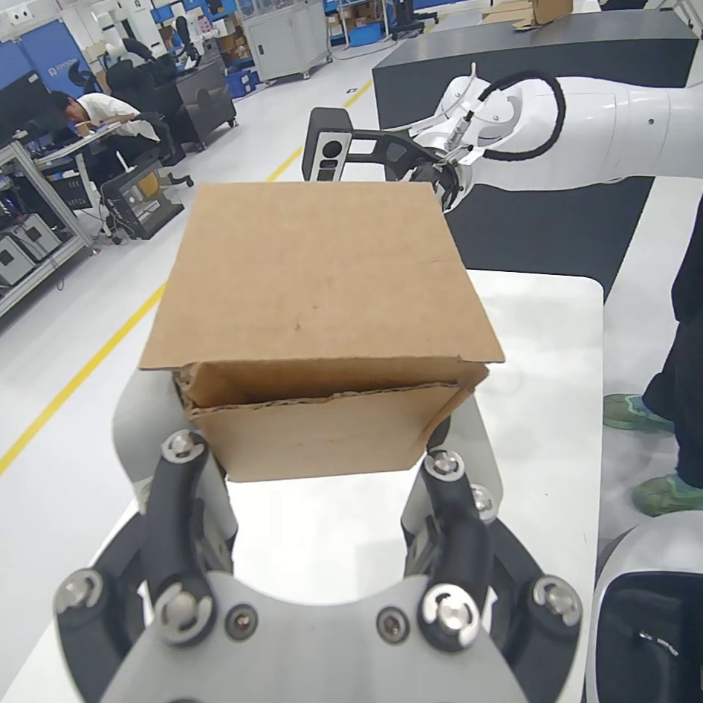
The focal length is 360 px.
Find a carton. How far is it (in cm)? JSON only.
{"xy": [314, 276], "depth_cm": 9.4}
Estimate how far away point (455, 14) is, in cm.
510.7
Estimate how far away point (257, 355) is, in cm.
8.0
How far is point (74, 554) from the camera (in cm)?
126.1
